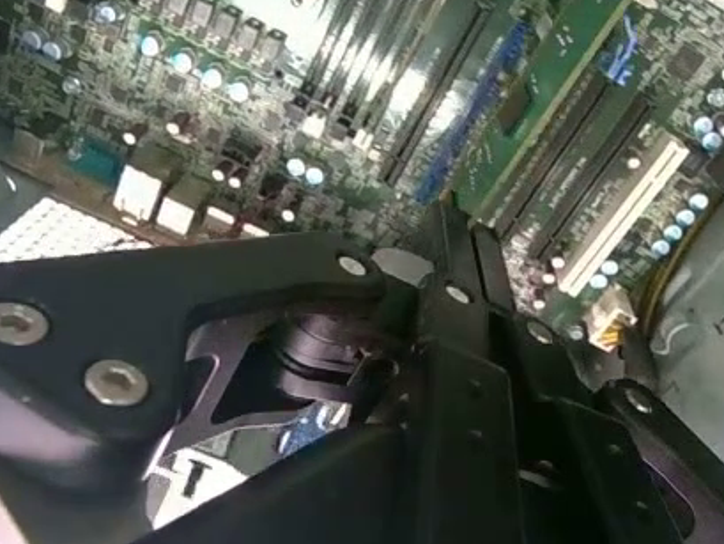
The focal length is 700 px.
[request] Could you estimate how far pixel 627,231 is from the camera? Measure in millimeters.
[reply] Its depth is about 323 mm.
[request] Could you estimate how far the motherboard at 91,66 is from the camera? Measure in millimeters.
[reply] Its depth is about 320 mm.
[request] Could you estimate how far pixel 36,316 is from the camera? Measure in millimeters.
[reply] Its depth is about 76 mm.
[request] Could you estimate how far pixel 34,183 is from the camera? Measure in millimeters.
[reply] Its depth is about 317 mm.
[request] Could you estimate how far pixel 519,234 is from the camera? Measure in millimeters.
[reply] Its depth is about 335 mm.
[request] Could you estimate how far pixel 441,335 is from the camera? Measure in millimeters.
[reply] Its depth is about 111 mm.
[request] Is pixel 427,68 nearer to the camera than pixel 579,298, or the other way round?
[reply] That's pixel 427,68.
